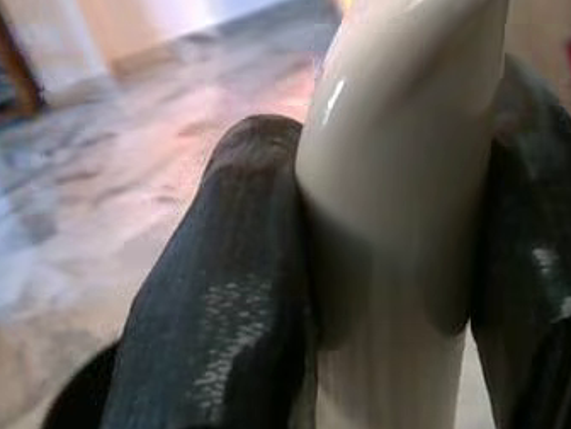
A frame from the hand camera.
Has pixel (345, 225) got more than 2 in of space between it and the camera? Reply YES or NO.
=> YES
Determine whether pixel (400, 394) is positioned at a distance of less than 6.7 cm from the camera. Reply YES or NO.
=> NO
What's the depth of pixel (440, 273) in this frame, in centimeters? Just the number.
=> 7.5
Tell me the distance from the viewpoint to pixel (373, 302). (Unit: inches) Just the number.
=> 3.0
